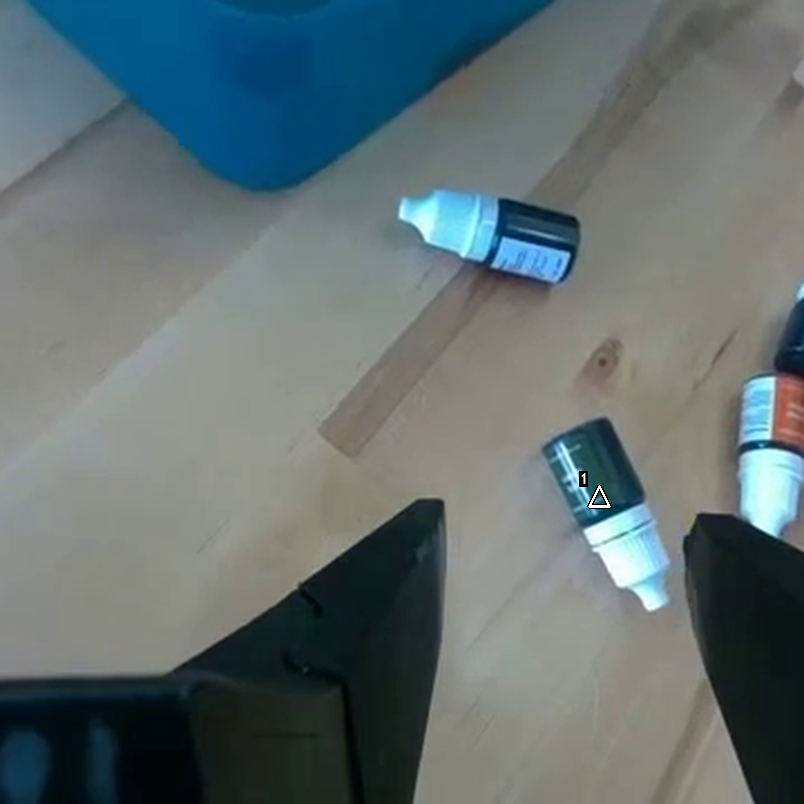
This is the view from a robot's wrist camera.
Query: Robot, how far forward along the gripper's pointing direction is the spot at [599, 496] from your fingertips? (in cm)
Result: 6.3
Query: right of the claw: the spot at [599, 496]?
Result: Yes
